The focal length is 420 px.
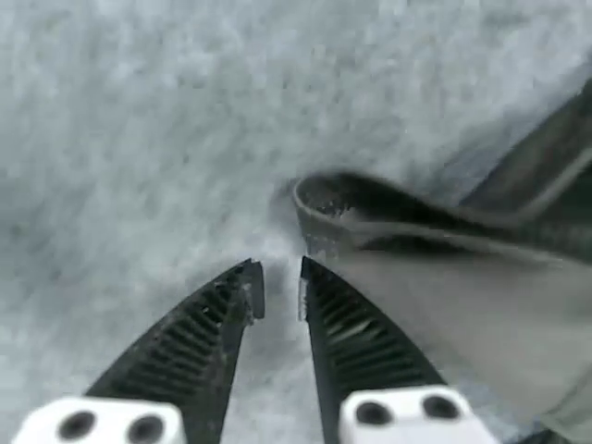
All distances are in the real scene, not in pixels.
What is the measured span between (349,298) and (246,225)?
0.121ft

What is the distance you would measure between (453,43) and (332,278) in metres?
0.069

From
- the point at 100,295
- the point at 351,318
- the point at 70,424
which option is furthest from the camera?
the point at 100,295

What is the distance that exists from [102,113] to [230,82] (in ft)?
0.112

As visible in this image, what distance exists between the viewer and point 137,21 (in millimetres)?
101

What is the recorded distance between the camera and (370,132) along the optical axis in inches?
4.53

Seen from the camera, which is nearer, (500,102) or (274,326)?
(500,102)

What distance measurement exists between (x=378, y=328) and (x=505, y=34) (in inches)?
3.17

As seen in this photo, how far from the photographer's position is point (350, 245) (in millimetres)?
122

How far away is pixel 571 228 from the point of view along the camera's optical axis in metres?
0.122

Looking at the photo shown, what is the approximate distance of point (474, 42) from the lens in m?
0.107

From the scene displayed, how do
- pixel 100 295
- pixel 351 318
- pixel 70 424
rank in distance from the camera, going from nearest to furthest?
pixel 70 424 → pixel 351 318 → pixel 100 295

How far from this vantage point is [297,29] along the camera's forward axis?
104mm

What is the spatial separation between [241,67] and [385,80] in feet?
0.122

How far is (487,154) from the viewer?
0.119 meters

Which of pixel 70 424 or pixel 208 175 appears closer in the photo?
pixel 70 424

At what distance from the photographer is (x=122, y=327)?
5.31 inches

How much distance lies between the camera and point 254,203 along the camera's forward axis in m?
0.121

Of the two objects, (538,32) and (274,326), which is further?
(274,326)

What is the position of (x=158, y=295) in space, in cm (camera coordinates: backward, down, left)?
(-13.1, 2.5, 4.1)

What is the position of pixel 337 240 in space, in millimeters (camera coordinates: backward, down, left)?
(-121, 7, -13)

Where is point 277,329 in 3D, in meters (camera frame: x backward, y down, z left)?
(-0.139, 0.038, 0.005)

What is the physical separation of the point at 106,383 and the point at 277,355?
0.069 metres
